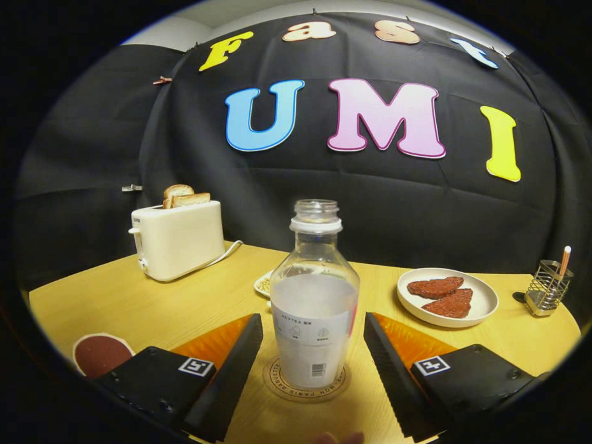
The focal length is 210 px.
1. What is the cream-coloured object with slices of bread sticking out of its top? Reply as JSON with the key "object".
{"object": "toaster"}
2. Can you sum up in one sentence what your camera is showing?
My gripper is open around a clear plastic bottle on a wooden table, with a toaster, dishes of food and a wire holder around it, and colourful letters on a black curtain behind.
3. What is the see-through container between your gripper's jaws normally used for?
Holding drinks
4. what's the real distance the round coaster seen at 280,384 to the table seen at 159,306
25.5 centimeters
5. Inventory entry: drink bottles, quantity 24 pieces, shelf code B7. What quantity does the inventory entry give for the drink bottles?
24 pieces
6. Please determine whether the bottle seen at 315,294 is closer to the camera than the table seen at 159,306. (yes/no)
yes
